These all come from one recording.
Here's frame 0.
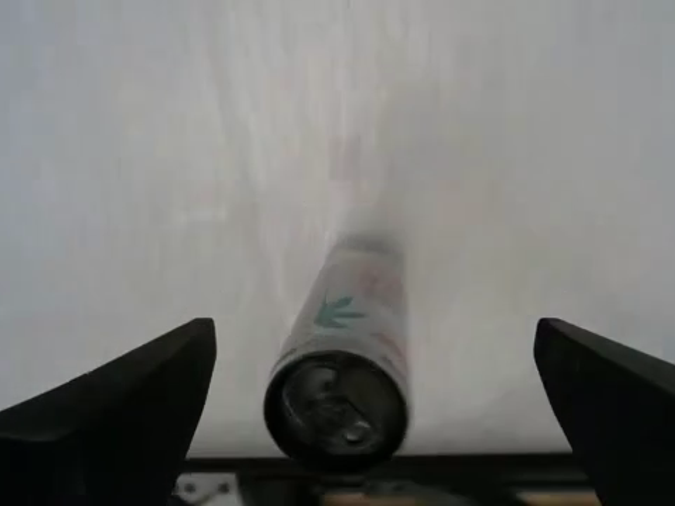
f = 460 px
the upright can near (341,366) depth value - 157 millimeters
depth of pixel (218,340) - 343 millimeters
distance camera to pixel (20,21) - 290 millimeters
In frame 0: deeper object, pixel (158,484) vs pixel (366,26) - pixel (366,26)
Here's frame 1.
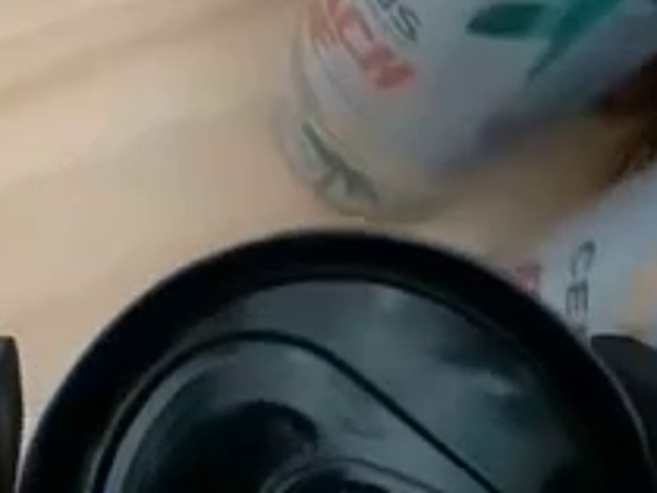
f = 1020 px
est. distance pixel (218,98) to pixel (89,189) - 39 millimeters
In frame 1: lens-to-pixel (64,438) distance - 92 millimeters
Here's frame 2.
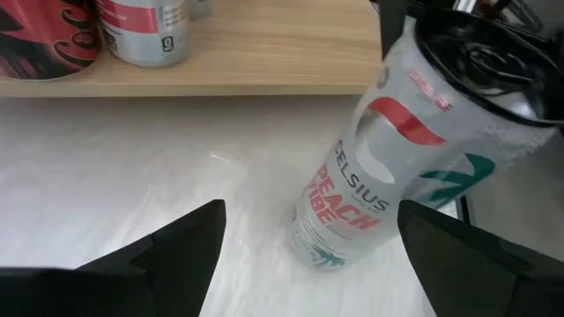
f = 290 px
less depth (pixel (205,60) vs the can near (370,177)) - the can near (370,177)
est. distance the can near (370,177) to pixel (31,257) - 194 millimeters
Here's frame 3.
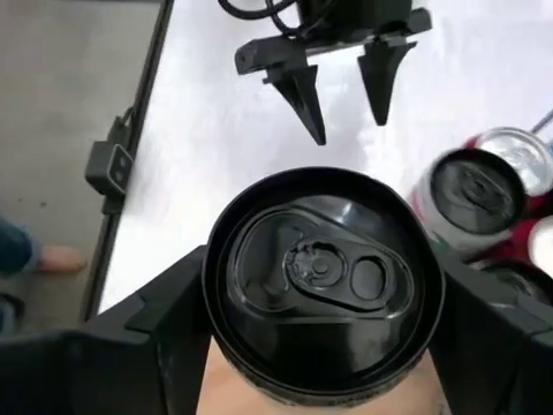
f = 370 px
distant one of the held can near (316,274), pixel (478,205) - pixel (478,205)
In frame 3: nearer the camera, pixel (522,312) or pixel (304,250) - pixel (522,312)
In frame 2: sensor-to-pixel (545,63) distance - 98 millimeters
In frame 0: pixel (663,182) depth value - 274 millimeters
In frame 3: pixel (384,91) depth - 366 millimeters
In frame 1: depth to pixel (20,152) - 242 millimeters
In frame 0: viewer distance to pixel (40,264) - 342 millimeters
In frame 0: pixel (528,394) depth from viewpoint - 327 millimeters
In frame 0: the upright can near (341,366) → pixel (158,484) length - 84 millimeters
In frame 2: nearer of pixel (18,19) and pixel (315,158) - pixel (18,19)
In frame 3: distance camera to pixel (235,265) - 95 millimeters
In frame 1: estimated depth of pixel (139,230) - 244 millimeters
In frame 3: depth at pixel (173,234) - 414 millimeters
